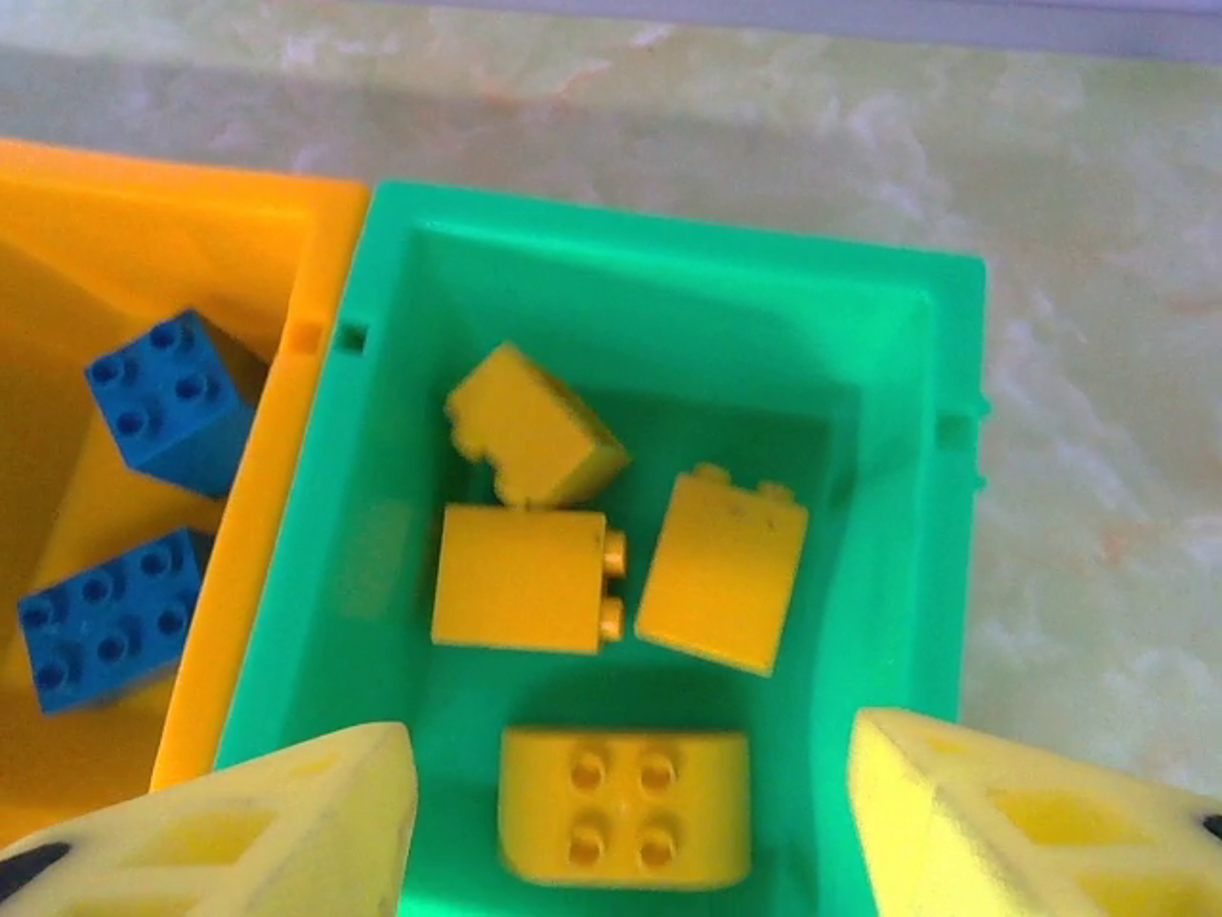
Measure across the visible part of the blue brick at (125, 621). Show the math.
Physical span ≈ 3.1 cm
Opposite edges: (100, 563), (149, 675)
Span in the image = √((149 − 100)² + (675 − 563)²) = 122 px
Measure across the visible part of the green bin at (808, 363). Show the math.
Physical span ≈ 12.0 cm
Opposite edges: (281, 531), (962, 623)
Span in the image = √((962 − 281)² + (623 − 531)²) = 687 px
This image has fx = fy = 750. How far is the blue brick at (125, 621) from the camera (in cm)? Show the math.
Distance = focal length × physical span ÷ span in the image = 750 × 3.1 ÷ 122 = 19.1 cm
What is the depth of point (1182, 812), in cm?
6.4
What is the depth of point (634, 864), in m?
0.167
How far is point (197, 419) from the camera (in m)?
0.181
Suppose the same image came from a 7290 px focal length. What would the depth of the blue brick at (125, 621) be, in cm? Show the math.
Distance = focal length × physical span ÷ span in the image = 7290 × 3.1 ÷ 122 = 185.2 cm
